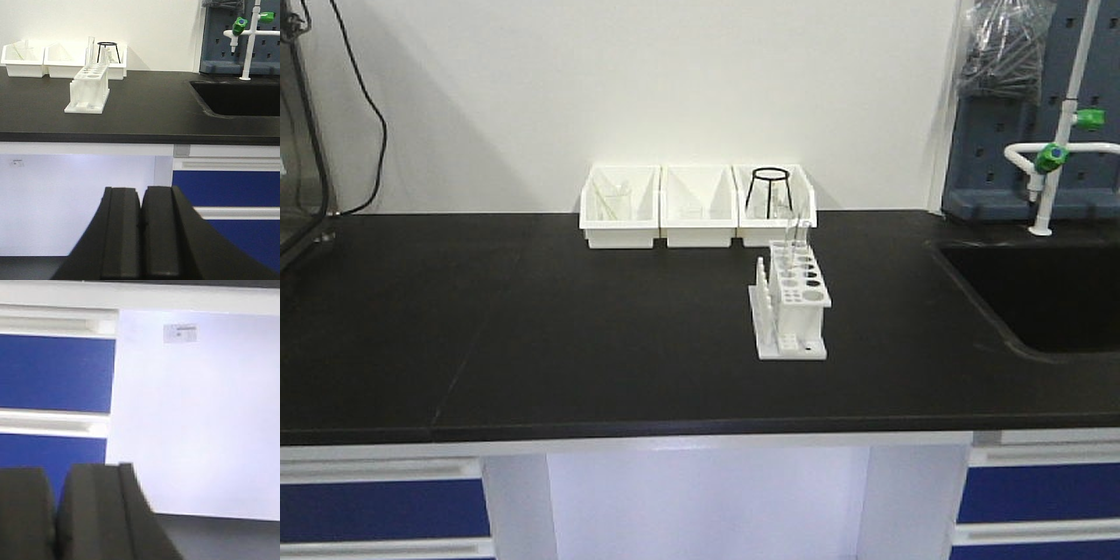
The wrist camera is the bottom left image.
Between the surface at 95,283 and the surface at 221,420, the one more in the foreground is the surface at 95,283.
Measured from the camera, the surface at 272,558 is 1.248 m away.
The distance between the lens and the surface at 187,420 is 1.162 m.
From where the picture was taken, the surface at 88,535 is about 0.093 m away.
